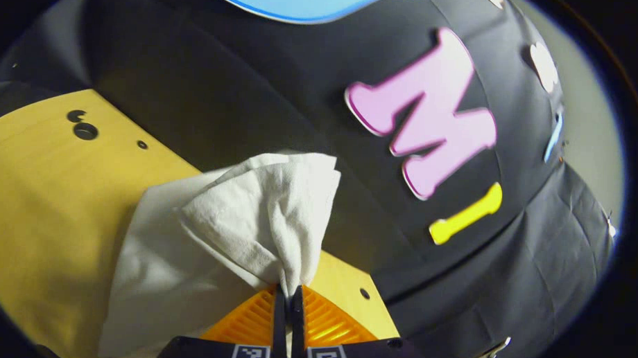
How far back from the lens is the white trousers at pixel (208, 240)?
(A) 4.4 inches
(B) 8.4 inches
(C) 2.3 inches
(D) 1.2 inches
A
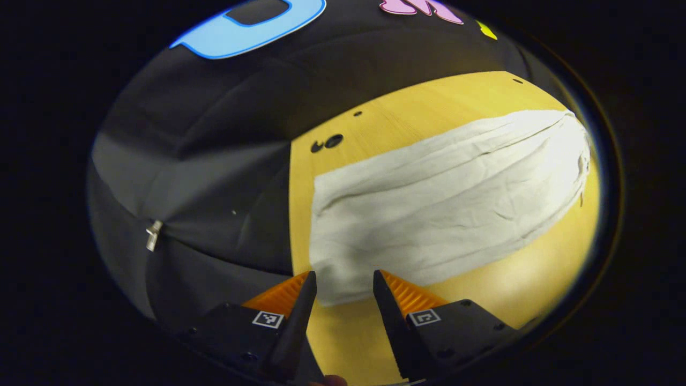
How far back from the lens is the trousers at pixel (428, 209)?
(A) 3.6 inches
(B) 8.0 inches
B
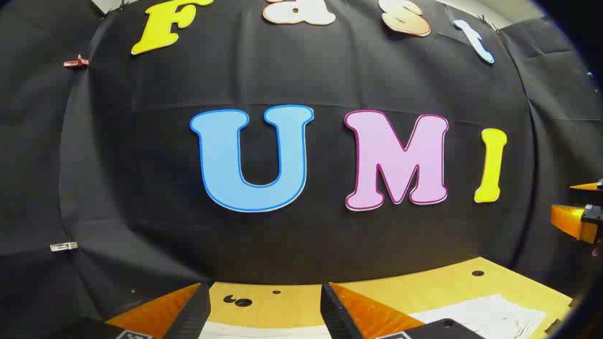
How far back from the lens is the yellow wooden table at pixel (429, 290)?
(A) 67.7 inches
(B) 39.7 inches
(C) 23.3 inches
C
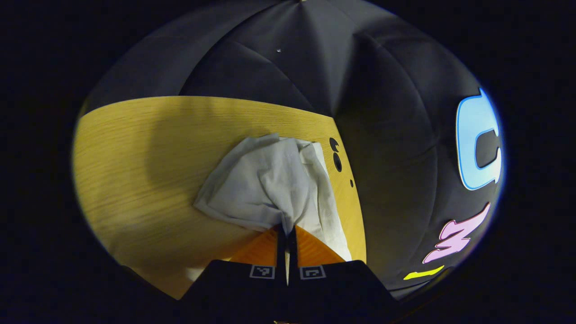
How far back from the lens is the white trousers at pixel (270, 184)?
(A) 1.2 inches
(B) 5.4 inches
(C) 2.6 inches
B
